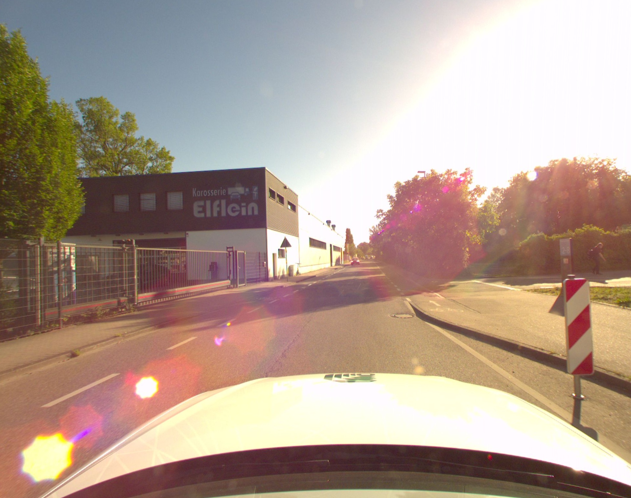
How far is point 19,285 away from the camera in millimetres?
7388

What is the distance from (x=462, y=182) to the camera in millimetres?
22970

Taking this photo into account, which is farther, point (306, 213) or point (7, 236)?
point (306, 213)

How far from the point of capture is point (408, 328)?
654 centimetres

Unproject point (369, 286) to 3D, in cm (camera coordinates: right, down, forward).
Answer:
(305, 202, 1695)

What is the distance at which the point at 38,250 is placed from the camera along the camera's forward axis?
7.77m

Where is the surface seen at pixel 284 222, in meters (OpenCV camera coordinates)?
(-2.51, -2.31, 27.77)

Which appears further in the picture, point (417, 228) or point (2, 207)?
point (417, 228)

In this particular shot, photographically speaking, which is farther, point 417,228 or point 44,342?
point 417,228

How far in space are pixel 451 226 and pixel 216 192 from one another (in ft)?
56.2

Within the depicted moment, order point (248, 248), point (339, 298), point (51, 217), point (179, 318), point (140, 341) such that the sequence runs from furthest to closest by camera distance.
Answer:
point (248, 248) → point (339, 298) → point (179, 318) → point (51, 217) → point (140, 341)

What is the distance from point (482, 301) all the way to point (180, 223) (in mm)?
21274

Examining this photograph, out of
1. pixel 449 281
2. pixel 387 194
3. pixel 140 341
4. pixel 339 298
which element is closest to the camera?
pixel 140 341

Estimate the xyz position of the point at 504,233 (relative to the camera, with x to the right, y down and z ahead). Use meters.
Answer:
(39.13, -3.19, 60.80)

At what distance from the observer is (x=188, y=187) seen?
77.5 ft

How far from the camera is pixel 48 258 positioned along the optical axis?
9.31m

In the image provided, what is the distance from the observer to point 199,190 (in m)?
24.2

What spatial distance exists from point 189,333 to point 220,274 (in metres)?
16.7

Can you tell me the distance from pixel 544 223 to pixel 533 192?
549 cm

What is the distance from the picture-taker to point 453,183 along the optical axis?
2391cm

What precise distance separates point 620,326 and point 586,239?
17.8 m

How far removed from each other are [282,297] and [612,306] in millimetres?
11116

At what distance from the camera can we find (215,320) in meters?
8.98
